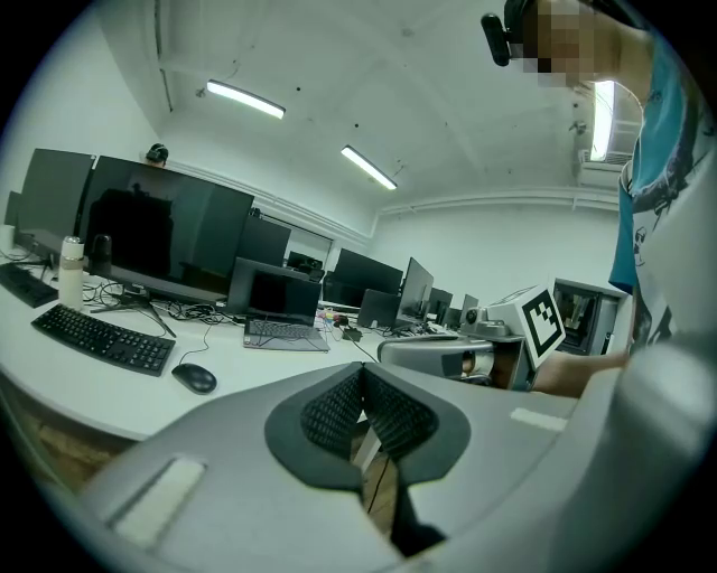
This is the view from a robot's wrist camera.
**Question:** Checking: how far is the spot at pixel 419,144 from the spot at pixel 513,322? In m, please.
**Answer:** 3.11

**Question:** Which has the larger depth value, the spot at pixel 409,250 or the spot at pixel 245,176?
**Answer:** spot at pixel 409,250

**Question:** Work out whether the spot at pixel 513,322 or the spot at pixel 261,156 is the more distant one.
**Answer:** spot at pixel 261,156

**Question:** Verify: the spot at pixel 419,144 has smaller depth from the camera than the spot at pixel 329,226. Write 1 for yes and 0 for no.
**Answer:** 1

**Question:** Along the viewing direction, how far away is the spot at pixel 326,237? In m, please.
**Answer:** 3.87

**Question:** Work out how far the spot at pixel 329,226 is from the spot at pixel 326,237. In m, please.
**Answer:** 0.37

